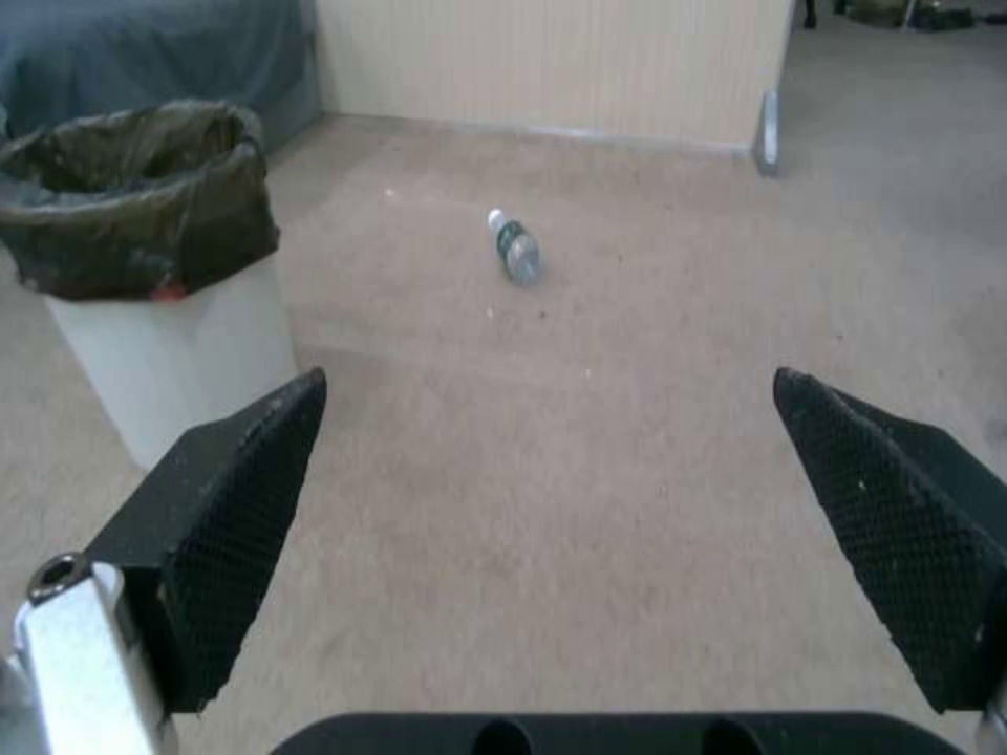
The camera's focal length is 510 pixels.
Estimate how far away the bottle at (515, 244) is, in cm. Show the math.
True size ≈ 6.4 cm
Edges: (498, 253), (532, 237)
Size in the image = √((532 − 498)² + (253 − 237)²) = 38 px
Depth = focal length × true size / size in the image = 510 × 6.4 / 38 = 85.9 cm
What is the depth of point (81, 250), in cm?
43.2
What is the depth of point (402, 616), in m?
0.462
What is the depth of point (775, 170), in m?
1.251
